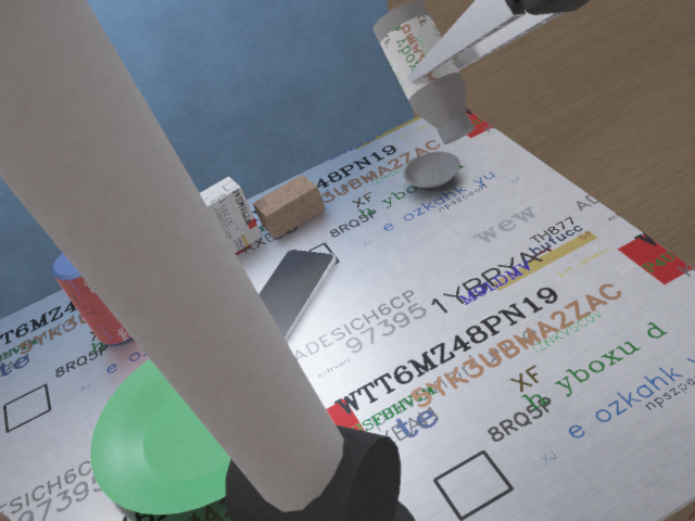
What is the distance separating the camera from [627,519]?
629 mm

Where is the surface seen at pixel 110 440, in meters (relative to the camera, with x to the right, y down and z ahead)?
(-0.254, 0.192, 0.820)

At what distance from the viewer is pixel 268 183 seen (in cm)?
137.0

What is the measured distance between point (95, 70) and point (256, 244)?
73.9 centimetres

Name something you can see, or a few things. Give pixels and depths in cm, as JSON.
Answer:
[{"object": "bottle", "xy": [437, 87], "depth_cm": 65.2}, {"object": "phone", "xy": [294, 287], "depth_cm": 94.0}, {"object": "box", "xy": [289, 206], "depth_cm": 102.1}, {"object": "bowl", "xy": [431, 169], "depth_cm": 105.4}]

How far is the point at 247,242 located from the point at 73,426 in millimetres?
321

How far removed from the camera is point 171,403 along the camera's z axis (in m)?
0.855

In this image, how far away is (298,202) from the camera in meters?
1.026

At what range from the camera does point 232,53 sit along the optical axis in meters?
1.216

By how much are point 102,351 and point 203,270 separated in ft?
2.100

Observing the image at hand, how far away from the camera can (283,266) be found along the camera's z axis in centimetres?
97.5

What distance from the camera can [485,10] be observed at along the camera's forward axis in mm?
576

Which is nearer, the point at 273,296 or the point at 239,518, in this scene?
the point at 239,518

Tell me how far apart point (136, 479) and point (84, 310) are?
0.236 meters

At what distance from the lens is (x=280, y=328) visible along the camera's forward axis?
2.928 ft

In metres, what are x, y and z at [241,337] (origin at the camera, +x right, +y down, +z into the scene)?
(-0.056, 0.041, 0.407)

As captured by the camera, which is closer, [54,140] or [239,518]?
[54,140]
